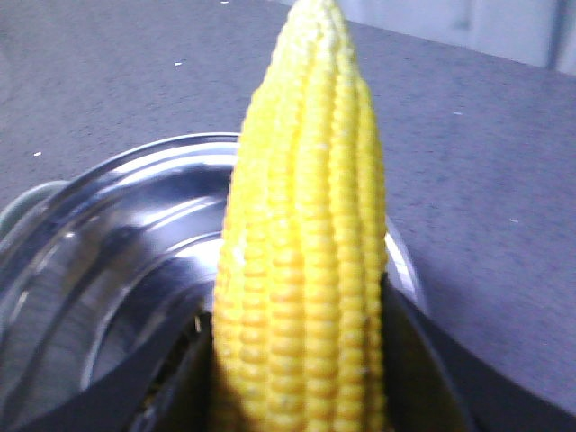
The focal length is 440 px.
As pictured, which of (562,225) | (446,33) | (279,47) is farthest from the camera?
(446,33)

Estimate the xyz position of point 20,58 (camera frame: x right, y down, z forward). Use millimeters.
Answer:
(-384, -214, 648)

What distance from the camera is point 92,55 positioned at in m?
0.623

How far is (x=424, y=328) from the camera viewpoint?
0.091 m

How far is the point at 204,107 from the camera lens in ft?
1.707

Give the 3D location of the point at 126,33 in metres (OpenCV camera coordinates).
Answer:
(-0.229, -0.248, 0.645)

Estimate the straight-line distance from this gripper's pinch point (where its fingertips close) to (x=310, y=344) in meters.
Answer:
0.028

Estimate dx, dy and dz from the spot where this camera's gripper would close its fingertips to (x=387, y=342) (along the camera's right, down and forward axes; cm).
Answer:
(2.1, 0.0, -1.3)

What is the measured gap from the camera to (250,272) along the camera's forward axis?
0.316 ft

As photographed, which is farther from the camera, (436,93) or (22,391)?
(436,93)

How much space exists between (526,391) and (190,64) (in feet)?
1.874

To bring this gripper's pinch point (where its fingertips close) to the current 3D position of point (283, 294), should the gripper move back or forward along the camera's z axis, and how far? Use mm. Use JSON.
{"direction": "back", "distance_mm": 25}

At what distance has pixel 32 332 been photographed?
10.16 inches

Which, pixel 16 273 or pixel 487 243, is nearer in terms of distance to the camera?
pixel 16 273

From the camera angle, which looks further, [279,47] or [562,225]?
[562,225]

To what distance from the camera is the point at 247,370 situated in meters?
0.090

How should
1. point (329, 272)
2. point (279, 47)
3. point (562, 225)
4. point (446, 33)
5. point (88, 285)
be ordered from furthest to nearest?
point (446, 33), point (562, 225), point (88, 285), point (279, 47), point (329, 272)

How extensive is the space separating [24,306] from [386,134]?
1.128ft

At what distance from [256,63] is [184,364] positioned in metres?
0.514

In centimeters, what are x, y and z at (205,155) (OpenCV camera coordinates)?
(-5.1, -3.3, 28.6)

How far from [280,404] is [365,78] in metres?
0.469

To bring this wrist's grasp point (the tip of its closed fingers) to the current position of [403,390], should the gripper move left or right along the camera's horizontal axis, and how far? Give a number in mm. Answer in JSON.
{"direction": "right", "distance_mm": 22}

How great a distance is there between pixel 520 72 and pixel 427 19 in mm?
121

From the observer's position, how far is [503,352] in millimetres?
309

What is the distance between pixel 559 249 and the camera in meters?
0.348

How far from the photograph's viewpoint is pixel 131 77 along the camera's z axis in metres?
0.577

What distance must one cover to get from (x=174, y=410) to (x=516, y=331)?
0.301 metres
